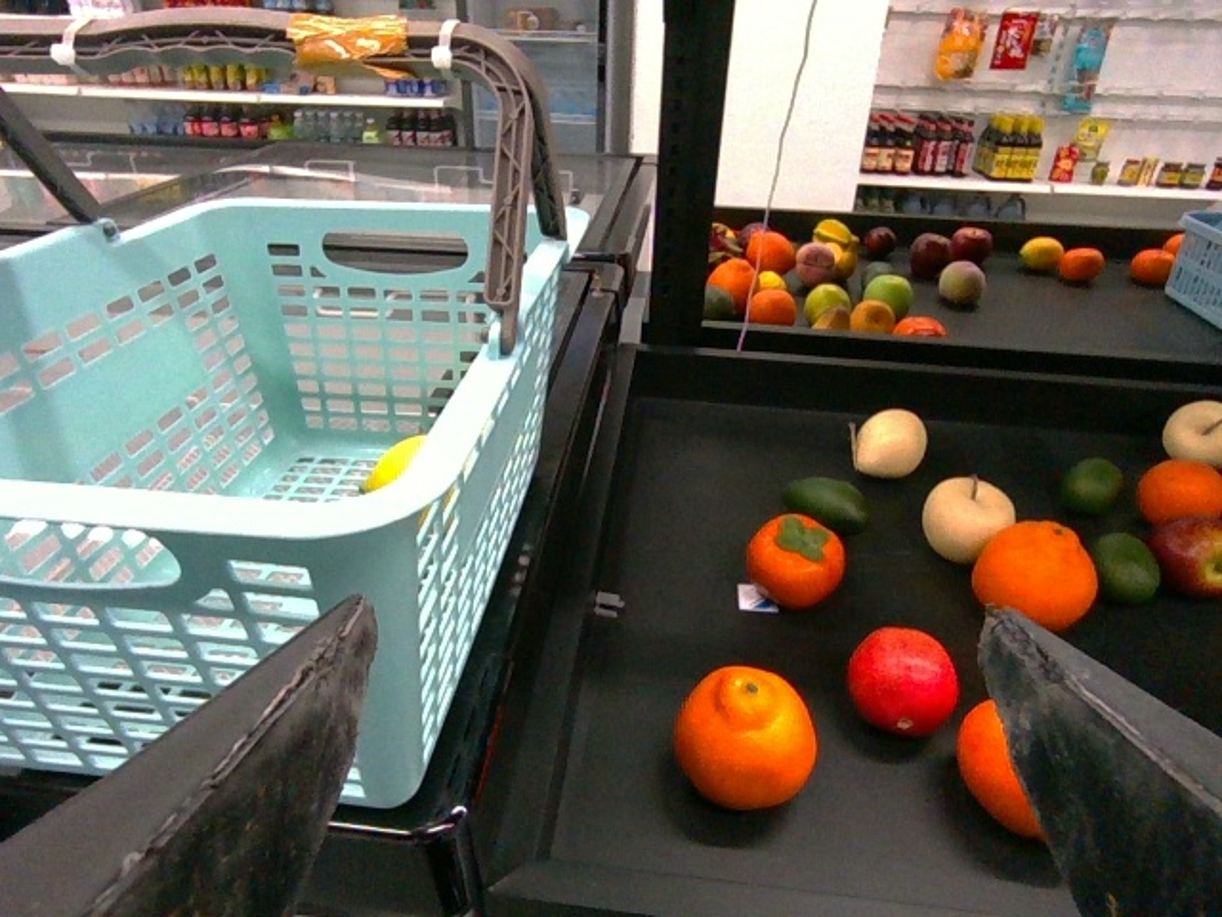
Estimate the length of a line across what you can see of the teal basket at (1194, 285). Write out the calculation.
Actual size ≈ 17.9 cm
Edge pixels: (1193, 213), (1193, 310)
Apparent size = 310 − 213 = 97 px
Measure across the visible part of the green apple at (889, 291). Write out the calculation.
Actual size ≈ 8.1 cm
Edge pixels: (872, 280), (912, 306)
Apparent size = √((912 − 872)² + (306 − 280)²) = 48 px
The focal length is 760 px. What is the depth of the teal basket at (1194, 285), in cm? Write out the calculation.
Distance = focal length × actual size ÷ apparent size = 760 × 17.9 ÷ 97 = 140.2 cm
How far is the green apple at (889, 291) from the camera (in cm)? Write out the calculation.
Distance = focal length × actual size ÷ apparent size = 760 × 8.1 ÷ 48 = 128.2 cm
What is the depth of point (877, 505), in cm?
83.9
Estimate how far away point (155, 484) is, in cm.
47.0
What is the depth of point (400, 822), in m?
0.343
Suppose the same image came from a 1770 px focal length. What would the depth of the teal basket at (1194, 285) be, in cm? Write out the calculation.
Distance = focal length × actual size ÷ apparent size = 1770 × 17.9 ÷ 97 = 326.6 cm
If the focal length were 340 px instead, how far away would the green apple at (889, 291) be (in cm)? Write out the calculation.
Distance = focal length × actual size ÷ apparent size = 340 × 8.1 ÷ 48 = 57.4 cm
